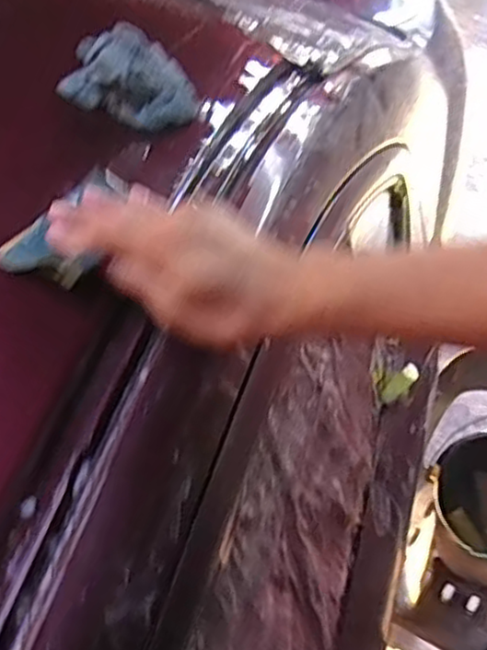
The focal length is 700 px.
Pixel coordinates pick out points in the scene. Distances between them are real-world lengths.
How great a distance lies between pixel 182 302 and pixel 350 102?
42.2cm

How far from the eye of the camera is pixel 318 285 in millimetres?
418

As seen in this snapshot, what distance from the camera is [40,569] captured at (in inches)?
14.15

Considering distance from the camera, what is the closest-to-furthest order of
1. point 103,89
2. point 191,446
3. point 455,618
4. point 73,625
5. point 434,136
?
point 73,625
point 191,446
point 103,89
point 434,136
point 455,618

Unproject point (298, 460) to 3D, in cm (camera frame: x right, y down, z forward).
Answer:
(4.6, 11.4, 57.8)

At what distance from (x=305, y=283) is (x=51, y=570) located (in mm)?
219

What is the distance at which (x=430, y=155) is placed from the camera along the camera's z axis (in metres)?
1.150

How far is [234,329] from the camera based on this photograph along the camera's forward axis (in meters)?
0.432

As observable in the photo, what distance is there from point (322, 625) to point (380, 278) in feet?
1.195

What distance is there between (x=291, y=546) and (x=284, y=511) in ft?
0.109

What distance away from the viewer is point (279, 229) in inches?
23.17

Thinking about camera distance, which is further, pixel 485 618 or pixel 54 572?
pixel 485 618

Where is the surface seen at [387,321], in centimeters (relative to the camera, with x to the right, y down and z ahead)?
(8.2, -0.1, 41.1)

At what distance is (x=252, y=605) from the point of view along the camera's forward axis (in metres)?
0.485

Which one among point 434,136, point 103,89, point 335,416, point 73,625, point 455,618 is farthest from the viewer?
point 455,618

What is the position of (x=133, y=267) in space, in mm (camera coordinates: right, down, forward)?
(-70, -36, 444)

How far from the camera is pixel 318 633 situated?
602 millimetres

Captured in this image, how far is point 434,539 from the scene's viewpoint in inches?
56.92

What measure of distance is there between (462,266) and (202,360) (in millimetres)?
162

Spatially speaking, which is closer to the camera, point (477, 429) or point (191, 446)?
point (191, 446)

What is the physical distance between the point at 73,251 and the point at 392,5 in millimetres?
1362

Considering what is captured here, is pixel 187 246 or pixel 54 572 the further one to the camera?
pixel 187 246

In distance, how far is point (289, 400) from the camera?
22.65 inches
